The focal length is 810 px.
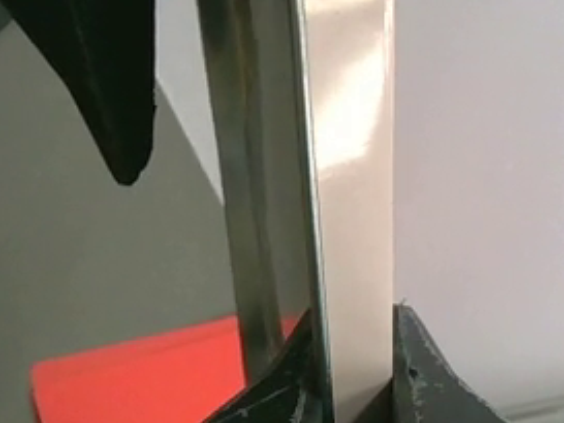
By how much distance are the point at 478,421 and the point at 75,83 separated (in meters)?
0.11

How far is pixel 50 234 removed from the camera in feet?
1.63

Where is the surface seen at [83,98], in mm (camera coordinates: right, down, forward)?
(-39, -23, 167)

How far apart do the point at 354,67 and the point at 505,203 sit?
2.067 feet

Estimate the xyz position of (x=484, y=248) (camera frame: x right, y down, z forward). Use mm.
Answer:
(186, 34, 728)

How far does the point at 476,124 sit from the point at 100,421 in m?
0.37

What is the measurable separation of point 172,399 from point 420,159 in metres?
0.29

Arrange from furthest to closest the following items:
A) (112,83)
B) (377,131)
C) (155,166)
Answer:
(155,166)
(112,83)
(377,131)

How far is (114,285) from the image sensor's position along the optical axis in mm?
548

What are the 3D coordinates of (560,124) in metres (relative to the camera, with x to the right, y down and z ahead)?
(0.231, -0.072, 0.648)

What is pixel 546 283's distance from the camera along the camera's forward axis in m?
0.74

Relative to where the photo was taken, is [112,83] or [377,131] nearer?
[377,131]

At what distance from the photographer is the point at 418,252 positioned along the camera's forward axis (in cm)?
74.2

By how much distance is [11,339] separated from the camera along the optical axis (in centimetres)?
44.5

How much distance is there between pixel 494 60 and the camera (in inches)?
24.75

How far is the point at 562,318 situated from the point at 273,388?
0.71 meters

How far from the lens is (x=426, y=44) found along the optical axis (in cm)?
63.1

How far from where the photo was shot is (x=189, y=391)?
0.58 m

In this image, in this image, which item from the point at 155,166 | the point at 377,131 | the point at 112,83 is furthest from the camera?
the point at 155,166

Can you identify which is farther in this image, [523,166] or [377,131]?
[523,166]

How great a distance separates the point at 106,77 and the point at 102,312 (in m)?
0.38

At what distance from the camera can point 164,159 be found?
655 millimetres

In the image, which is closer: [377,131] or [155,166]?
[377,131]
